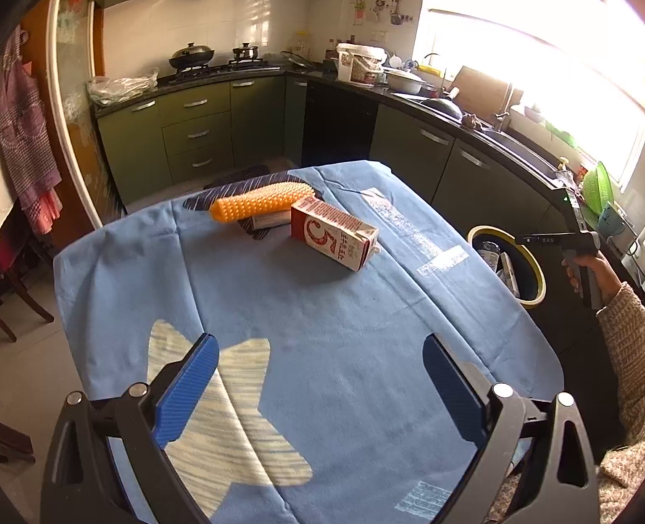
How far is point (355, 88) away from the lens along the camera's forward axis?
1.017 meters

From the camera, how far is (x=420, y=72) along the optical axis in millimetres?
1159

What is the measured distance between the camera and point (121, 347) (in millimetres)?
219

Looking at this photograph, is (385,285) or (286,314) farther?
(385,285)

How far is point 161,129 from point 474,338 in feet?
5.795

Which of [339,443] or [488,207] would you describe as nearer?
[339,443]

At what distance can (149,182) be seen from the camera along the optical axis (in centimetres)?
139.3

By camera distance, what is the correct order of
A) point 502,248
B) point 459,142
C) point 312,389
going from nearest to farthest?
point 312,389, point 502,248, point 459,142

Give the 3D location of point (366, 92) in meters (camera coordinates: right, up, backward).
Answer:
(0.199, 0.768, -0.981)

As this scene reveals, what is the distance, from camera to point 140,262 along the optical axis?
0.300 meters

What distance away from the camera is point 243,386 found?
0.220 m

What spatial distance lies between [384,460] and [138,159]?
1.822 m

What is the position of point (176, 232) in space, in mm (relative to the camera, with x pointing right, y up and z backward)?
(-216, 44, -338)

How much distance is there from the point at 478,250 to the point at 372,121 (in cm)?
81.0

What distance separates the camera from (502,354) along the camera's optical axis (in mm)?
263

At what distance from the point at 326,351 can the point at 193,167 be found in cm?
172.7

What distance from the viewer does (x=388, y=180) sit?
483mm

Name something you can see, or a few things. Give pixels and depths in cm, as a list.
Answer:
- worktop (323,327): 27.4 cm
- red-and-white carton (333,234): 31.7 cm
- orange nubbed brush (260,201): 32.3 cm
